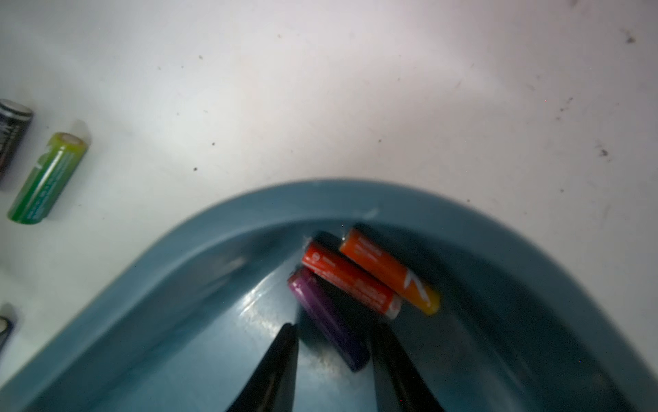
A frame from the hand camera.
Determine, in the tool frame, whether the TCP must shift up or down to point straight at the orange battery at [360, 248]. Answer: Up.
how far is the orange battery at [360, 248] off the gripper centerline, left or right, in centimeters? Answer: 1.2 centimeters to the right.
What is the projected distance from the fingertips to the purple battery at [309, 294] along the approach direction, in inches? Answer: About 0.3 inches.
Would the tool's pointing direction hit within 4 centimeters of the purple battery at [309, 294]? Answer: Yes.
